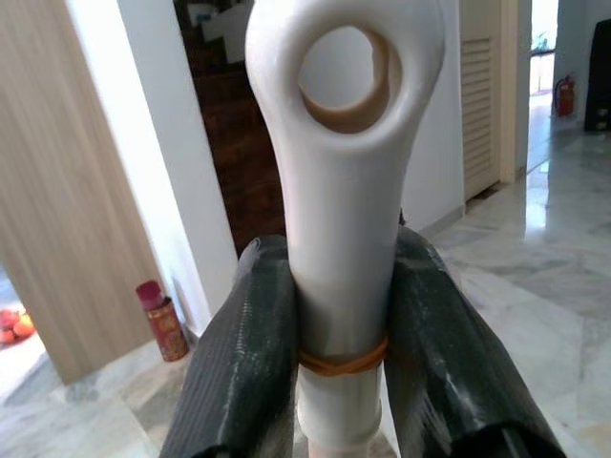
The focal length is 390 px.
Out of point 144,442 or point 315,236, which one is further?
point 144,442

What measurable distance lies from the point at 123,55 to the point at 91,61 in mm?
285

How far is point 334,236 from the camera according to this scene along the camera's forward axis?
0.214 ft

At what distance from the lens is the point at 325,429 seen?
0.097 metres

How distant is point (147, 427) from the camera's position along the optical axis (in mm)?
1156

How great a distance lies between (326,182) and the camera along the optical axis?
0.062 meters

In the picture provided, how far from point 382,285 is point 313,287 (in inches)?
0.50

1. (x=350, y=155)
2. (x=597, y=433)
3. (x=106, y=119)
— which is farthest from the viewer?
(x=106, y=119)

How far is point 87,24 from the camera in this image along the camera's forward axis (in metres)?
1.091

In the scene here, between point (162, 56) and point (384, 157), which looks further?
point (162, 56)

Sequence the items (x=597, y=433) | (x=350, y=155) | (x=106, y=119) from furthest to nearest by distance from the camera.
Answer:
(x=106, y=119)
(x=597, y=433)
(x=350, y=155)

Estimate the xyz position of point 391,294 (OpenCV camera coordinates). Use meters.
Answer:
(0.016, 0.013, 0.076)

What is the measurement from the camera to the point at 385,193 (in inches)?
2.55

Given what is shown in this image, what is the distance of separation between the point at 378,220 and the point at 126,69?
112.6 centimetres

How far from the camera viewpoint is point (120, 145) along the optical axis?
1.273m

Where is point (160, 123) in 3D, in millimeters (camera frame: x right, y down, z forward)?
(-384, -276, 1020)

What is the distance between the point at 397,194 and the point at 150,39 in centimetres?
108.7

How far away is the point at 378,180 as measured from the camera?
63 millimetres

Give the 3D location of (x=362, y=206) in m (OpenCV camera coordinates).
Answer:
(0.009, -0.004, 0.063)

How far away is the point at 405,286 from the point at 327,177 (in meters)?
0.027

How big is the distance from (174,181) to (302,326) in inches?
42.22

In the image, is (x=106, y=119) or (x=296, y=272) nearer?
(x=296, y=272)

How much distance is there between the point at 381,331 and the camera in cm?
7.8
